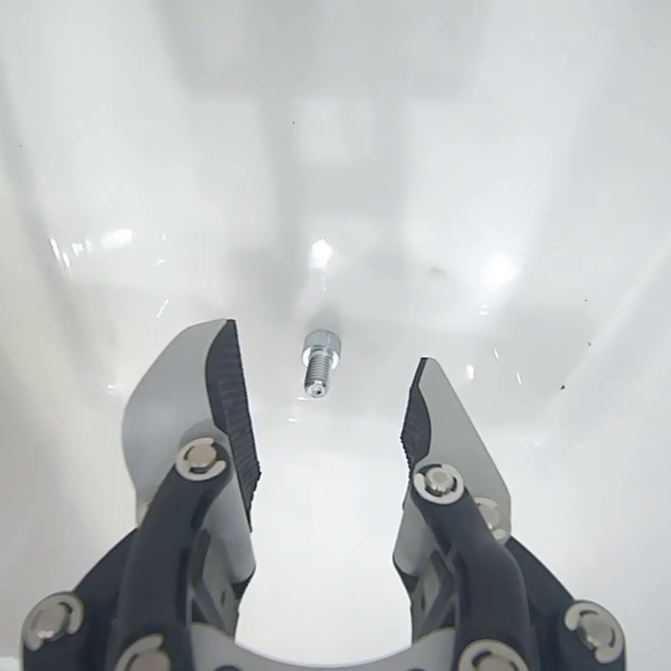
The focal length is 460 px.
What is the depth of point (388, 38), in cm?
9.4
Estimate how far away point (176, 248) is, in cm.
13.1
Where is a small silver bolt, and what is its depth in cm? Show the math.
Pixel: (320, 361)
Edges: (314, 398), (325, 329)
Apparent size = √((325 − 314)² + (398 − 329)²) = 70 px
Physical size ≈ 2.3 cm
Distance = focal length × physical size ÷ apparent size = 460 × 2.3 ÷ 70 = 15.1 cm
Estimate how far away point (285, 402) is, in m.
0.171
